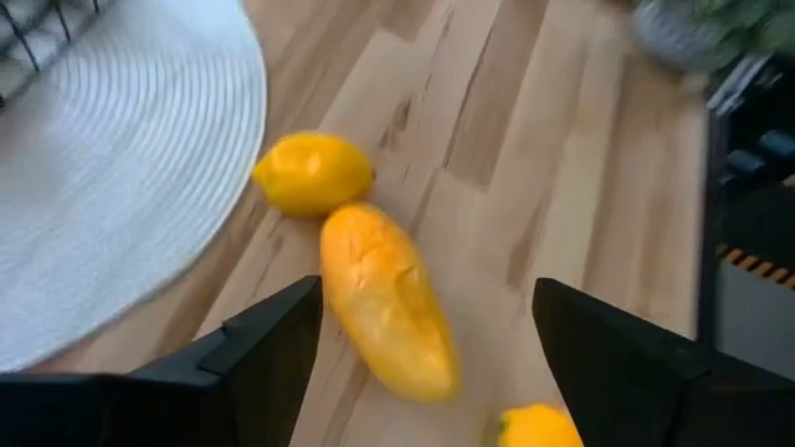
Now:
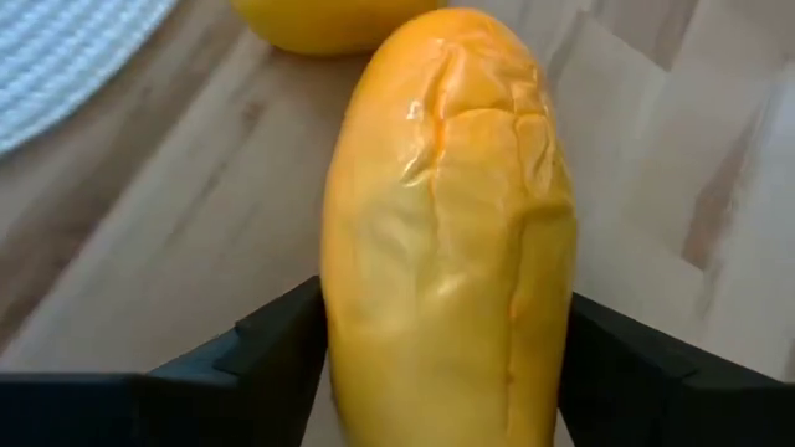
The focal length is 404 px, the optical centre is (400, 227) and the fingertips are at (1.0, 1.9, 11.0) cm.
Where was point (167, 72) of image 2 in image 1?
[238, 228]
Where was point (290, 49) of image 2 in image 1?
[290, 214]
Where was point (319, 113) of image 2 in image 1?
[307, 240]
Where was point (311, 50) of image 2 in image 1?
[299, 214]
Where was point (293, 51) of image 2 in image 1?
[292, 215]
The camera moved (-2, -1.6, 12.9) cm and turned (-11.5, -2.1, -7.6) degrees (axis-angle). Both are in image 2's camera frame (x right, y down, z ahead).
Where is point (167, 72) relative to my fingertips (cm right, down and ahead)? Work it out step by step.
Same point in image 1: (238, 228)
Lens distortion: small
With the camera's turn undone = (238, 228) rotated by (11.5, 2.1, 7.6) degrees = (258, 126)
Parallax in x = 258 − 167 = 91 px
Pixels from centre = 258 − 400 = -142 px
Depth = (focal length × move right − pixels from centre × move ahead) / parallax = (404 × (-2) − (-142) × 12.9) / 91 = (-808 − (-1831.8)) / 91 = 1023.8 / 91 = 11.3 cm
Right of the camera = (x − centre x) × depth / focal length = (167 − 400) × 11.3 / 404 = -6.5 cm
Down from the camera = (y − centre y) × depth / focal length = (72 − 227) × 11.3 / 404 = -4.3 cm
From the fingertips = (right, down, depth) − fingertips = (-6.5, -4.3, 11.3) − (1.0, 1.9, 11.0) = (-7.5, -6.2, 0.3) cm
Between the fingers? no
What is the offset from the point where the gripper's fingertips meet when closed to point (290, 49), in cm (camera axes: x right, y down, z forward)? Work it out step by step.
Same point in image 1: (290, 214)
Lens distortion: small
With the camera's turn undone = (290, 214) rotated by (11.5, 2.1, 7.6) degrees = (311, 118)
Parallax in y = 118 − 49 = 69 px
Pixels from centre = 118 − 227 = -109 px
Depth = (focal length × move down − pixels from centre × move ahead) / parallax = (404 × (-1.6) − (-109) × 12.9) / 69 = (-646.4 − (-1406.1)) / 69 = 759.7 / 69 = 11.0 cm
Right of the camera = (x − centre x) × depth / focal length = (290 − 400) × 11.0 / 404 = -3.0 cm
Down from the camera = (y − centre y) × depth / focal length = (49 − 227) × 11.0 / 404 = -4.8 cm
From the fingertips = (right, down, depth) − fingertips = (-3.0, -4.8, 11.0) − (1.0, 1.9, 11.0) = (-4.0, -6.7, 0.0) cm
Between the fingers? no
